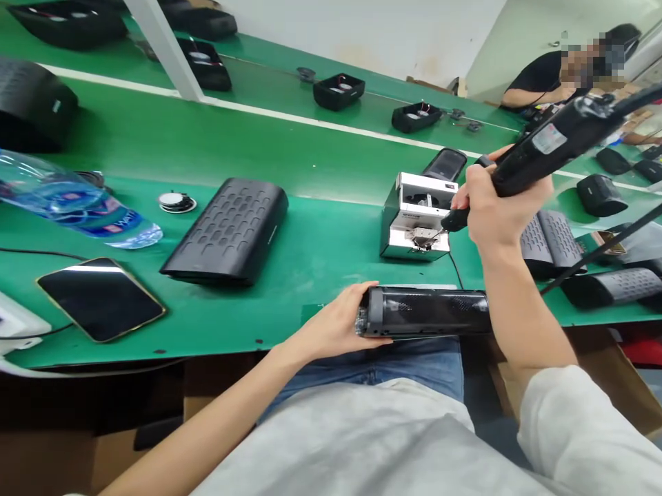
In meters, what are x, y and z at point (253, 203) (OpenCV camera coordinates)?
(-0.116, -0.094, 0.405)

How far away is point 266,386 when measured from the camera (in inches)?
12.07

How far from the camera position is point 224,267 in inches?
13.92

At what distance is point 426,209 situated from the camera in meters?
0.339

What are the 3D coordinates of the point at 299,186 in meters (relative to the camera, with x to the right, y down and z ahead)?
(-0.070, -0.207, 0.601)

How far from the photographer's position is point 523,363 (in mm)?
239

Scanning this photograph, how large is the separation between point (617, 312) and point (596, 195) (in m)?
0.571

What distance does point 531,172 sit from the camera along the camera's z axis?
135mm

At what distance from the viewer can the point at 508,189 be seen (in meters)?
0.157

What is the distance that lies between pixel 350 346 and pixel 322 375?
0.711ft

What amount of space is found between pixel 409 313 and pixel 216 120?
796 millimetres

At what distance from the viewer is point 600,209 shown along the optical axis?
21.03 inches

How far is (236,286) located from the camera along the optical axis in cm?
42.3

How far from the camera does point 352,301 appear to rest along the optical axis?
0.332 meters

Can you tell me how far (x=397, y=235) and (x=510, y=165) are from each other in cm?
26.2

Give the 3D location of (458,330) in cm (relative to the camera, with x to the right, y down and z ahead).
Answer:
(19.5, 17.3, 29.7)
